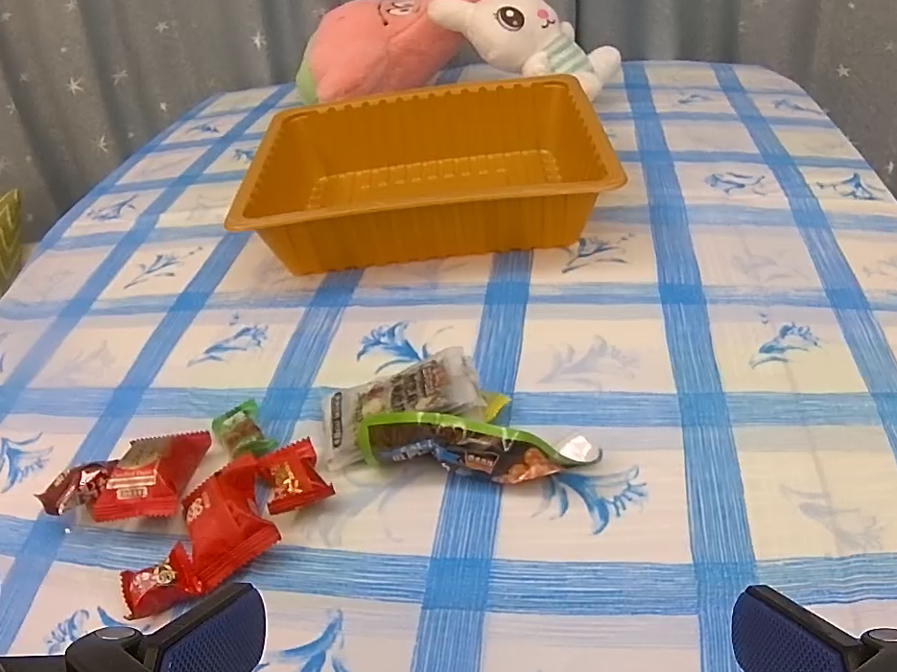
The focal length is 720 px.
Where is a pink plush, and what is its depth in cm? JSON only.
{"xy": [365, 47], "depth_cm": 65.9}
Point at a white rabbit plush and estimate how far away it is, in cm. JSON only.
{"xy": [513, 30], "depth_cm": 62.7}
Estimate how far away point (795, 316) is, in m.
0.430
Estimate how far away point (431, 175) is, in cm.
60.3
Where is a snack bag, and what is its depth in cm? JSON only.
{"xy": [439, 384], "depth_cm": 35.7}
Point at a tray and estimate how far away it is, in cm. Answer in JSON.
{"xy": [482, 164], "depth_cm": 60.9}
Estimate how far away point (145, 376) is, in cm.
43.7
